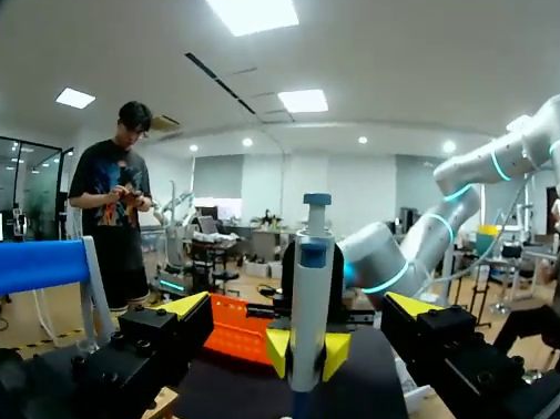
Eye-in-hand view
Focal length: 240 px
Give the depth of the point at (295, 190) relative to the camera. 545 centimeters
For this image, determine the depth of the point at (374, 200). 497 centimeters
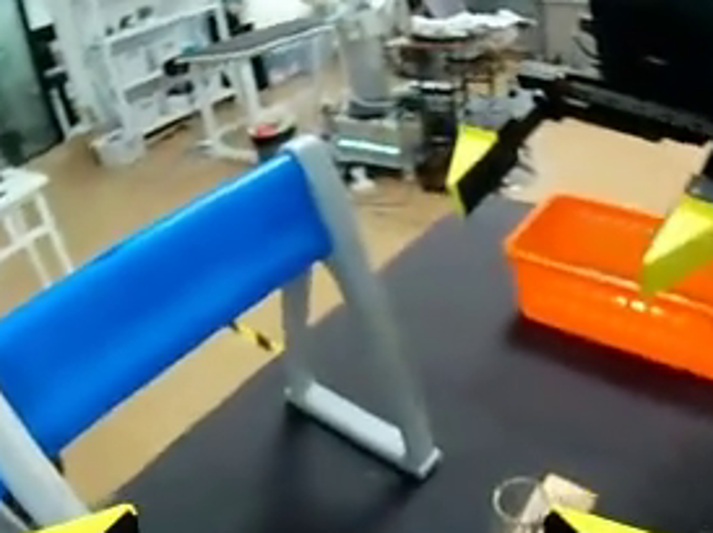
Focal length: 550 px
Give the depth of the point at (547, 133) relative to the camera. 313 centimeters
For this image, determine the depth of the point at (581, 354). 52 centimeters
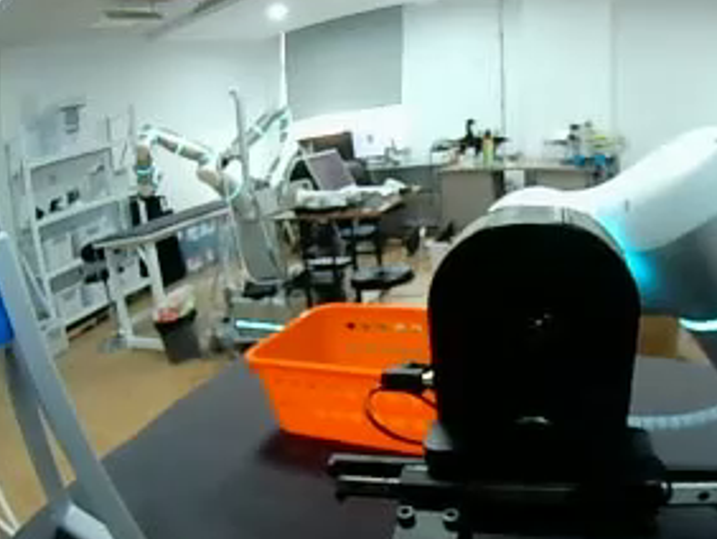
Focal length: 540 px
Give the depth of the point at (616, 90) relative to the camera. 443 centimeters
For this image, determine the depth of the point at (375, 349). 61 centimeters
